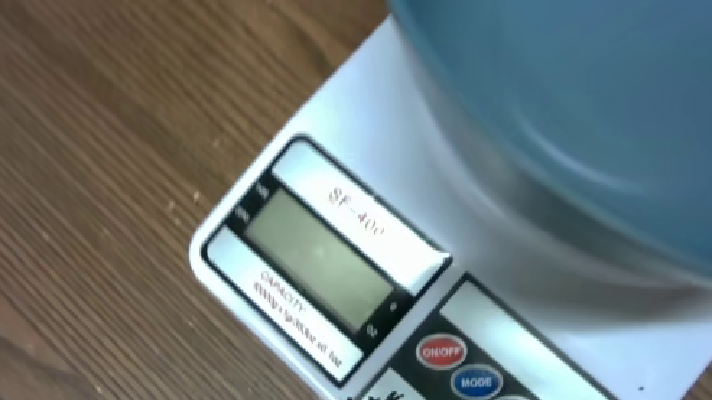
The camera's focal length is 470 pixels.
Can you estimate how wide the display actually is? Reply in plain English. To fit around the display, the fingers should spread 21 millimetres.
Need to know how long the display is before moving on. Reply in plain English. Based on the photo, the length of the display is estimated at 51 millimetres.
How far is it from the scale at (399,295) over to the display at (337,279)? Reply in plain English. From the scale at (399,295) to the display at (337,279) it is 21 millimetres.
